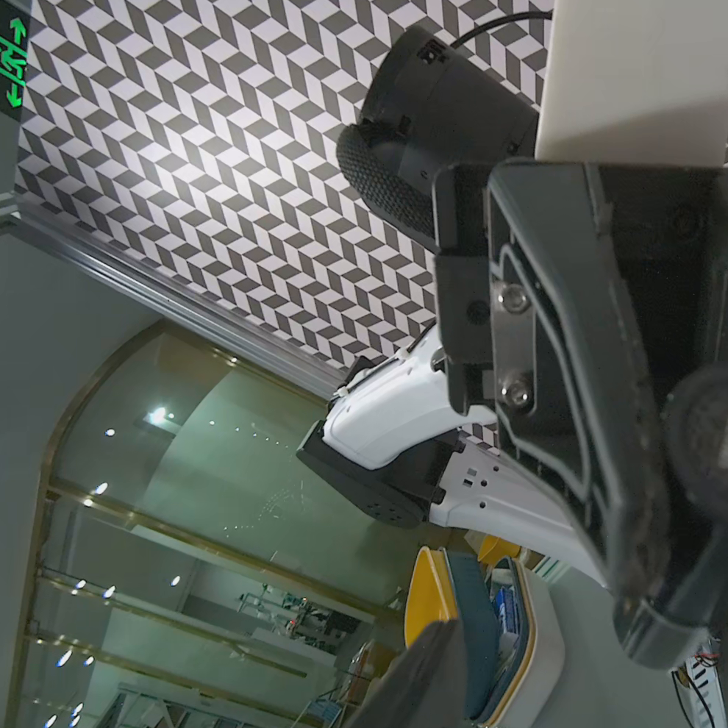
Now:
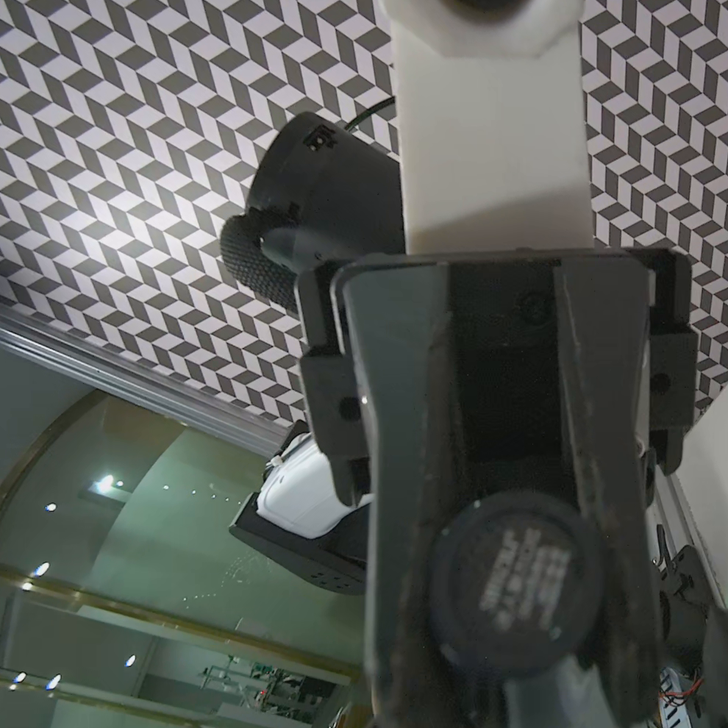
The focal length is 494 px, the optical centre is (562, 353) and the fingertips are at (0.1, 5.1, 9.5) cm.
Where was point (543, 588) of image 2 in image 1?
out of view
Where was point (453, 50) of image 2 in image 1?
out of view
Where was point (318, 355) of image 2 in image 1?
[452, 255]
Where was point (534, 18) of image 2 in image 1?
out of view
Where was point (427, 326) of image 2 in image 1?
[591, 216]
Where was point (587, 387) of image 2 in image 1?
out of view
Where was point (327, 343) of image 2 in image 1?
[459, 244]
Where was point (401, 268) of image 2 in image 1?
[552, 165]
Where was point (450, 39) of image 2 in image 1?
out of view
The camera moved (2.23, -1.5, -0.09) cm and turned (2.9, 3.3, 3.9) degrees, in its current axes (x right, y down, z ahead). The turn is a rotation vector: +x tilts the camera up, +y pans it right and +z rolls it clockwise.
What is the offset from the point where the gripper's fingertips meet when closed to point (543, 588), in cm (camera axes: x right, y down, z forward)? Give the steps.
Match in image 1: out of view, so can't triangulate
Depth ≈ 5.7 cm
Right of the camera ≈ -0.2 cm
Down from the camera ≈ 2.5 cm
From the fingertips = (right, down, depth) − fingertips = (-0.2, 2.5, 5.7) − (0.1, 5.1, 9.5) = (-0.3, -2.6, -3.8) cm
Is that point where the fingertips would close? no
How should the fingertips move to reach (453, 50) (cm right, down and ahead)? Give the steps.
Match in image 1: out of view, so can't triangulate
Depth ≈ 9.7 cm
Right of the camera ≈ -2.2 cm
Down from the camera ≈ -5.6 cm
From the fingertips = (right, down, depth) − fingertips = (-2.2, -5.6, 9.7) − (0.1, 5.1, 9.5) = (-2.3, -10.7, 0.2) cm
Is that point where the fingertips would close? no
